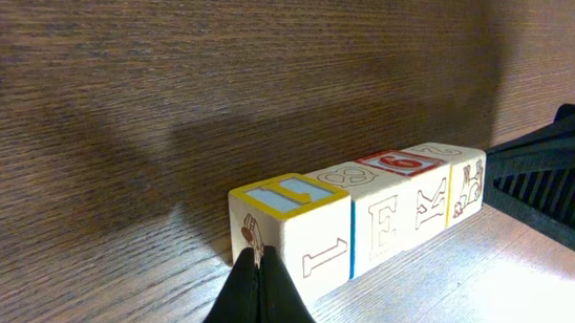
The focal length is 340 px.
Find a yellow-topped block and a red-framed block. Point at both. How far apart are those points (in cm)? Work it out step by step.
Yellow-topped block: pixel (295, 218), depth ≈ 9.4 cm
Red-framed block: pixel (392, 160), depth ≈ 14.6 cm
Gap in the image plane ≈ 4.9 cm
Depth gap = 14.6 − 9.4 = 5.2 cm
Total distance = √(gap in the image plane² + depth gap²) = √(4.9² + 5.2²) = 7.1 cm
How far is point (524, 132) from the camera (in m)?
0.27
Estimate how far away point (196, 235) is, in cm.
11.2
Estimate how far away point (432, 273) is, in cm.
21.4
